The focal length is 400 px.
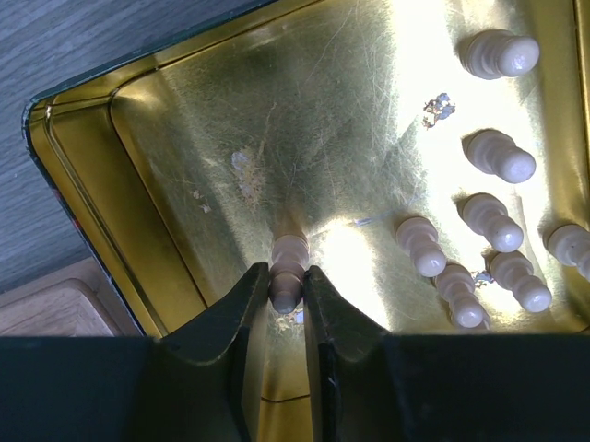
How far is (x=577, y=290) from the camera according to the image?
0.17 metres

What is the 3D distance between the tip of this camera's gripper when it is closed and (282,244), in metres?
0.02

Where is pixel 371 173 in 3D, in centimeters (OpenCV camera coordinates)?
(3.1, -1.9, 16.0)

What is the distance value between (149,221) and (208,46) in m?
0.07

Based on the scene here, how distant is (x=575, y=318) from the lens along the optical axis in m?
0.18

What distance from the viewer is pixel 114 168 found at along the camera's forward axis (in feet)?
0.48

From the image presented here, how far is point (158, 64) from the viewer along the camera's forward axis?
14.7 cm

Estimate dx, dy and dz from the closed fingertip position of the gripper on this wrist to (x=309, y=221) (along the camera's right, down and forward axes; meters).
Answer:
(0.010, -0.020, 0.021)

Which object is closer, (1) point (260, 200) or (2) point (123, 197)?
(2) point (123, 197)

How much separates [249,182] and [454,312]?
0.10 meters

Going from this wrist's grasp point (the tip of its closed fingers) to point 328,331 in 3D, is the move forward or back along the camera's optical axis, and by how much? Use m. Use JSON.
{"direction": "back", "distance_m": 0.066}

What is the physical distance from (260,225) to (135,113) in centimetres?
6.7

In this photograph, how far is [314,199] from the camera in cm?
16.6

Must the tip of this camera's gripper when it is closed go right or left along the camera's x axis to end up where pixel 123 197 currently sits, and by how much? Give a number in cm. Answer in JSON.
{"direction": "left", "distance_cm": 5.9}

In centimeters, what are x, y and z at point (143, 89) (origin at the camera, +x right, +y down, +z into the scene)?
(-5.8, -5.0, 15.2)

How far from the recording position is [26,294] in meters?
0.17

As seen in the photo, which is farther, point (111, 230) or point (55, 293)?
point (55, 293)

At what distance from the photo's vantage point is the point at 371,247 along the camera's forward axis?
6.80 inches

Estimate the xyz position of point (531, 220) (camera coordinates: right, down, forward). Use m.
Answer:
(0.097, 0.000, 0.164)

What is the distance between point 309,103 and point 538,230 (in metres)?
0.11

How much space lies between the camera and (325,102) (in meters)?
0.15

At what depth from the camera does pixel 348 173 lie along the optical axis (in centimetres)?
16.1

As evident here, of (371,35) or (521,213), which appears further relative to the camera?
(521,213)

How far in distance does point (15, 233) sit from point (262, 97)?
0.14 meters
